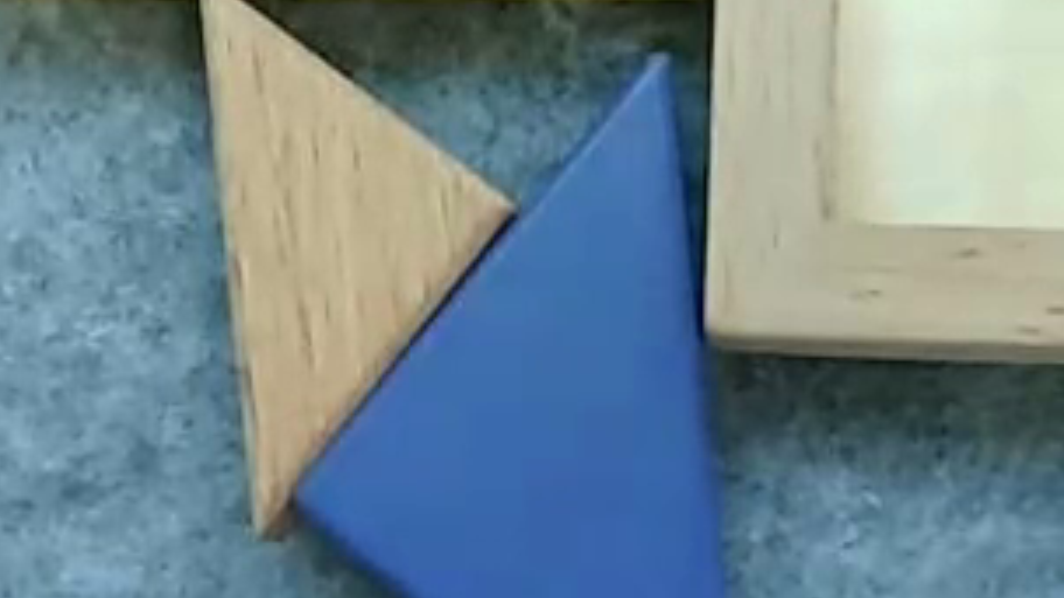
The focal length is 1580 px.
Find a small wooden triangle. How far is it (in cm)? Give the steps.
Pixel: (355, 225)
Edge pixels: (230, 260), (494, 232)
Span in the image = sqrt((494 - 230)^2 + (260 - 232)^2) = 265 px
Actual span: about 2.2 cm
Depth = focal length * actual span / span in the image = 1580 * 2.2 / 265 = 13.1 cm
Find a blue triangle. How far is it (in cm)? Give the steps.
Pixel: (526, 480)
Edge pixels: (297, 491), (708, 450)
Span in the image = sqrt((708 - 297)^2 + (491 - 450)^2) = 413 px
Actual span: about 3.3 cm
Depth = focal length * actual span / span in the image = 1580 * 3.3 / 413 = 12.6 cm
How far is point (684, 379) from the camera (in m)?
0.127
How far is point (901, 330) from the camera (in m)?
0.124
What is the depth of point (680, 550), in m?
0.125
